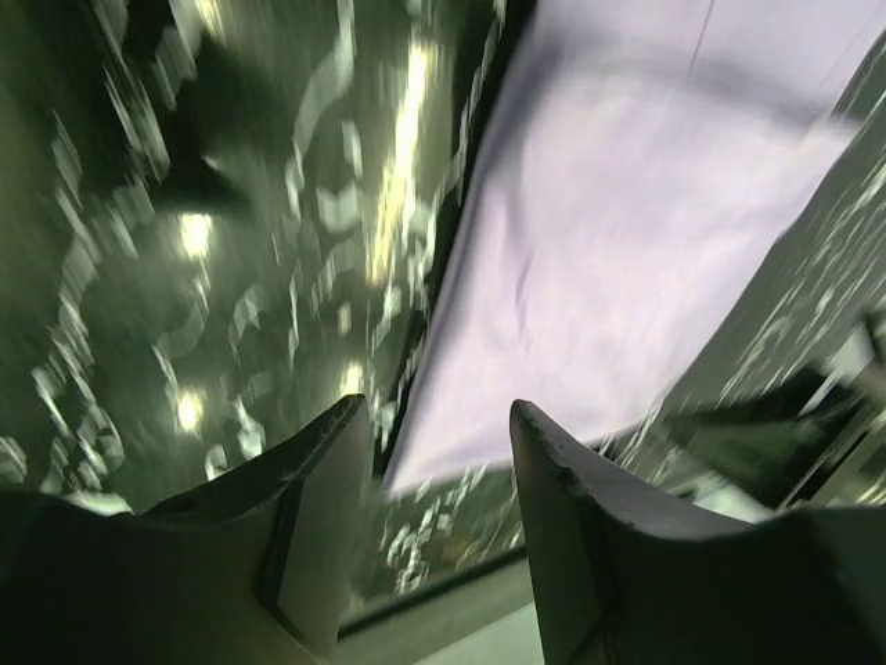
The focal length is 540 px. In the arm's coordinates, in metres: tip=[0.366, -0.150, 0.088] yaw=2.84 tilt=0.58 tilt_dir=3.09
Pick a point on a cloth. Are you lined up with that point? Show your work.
Cloth: at (666, 132)
Where the gripper would land: (327, 269)
Error right in the image ≈ 0.159 m
Error up in the image ≈ 0.025 m
Image right, in the arm's axes = (cos(yaw), sin(yaw)) = (cos(2.84), sin(2.84)) = (-0.955, 0.297)
Image up, in the arm's axes = (-sin(yaw), cos(yaw)) = (-0.297, -0.955)
Move = error right * image right + error up * image up = 0.159 * (-0.955, 0.297) + 0.025 * (-0.297, -0.955) = (-0.159, 0.023) m
Goal = tip + move = (0.366, -0.150) + (-0.159, 0.023) = (0.207, -0.127) m
Length of the move = sqrt((-0.159)^2 + 0.023^2) = 0.161 m
Lined up (within 0.02 m)? 0.161 >= 0.02, so no
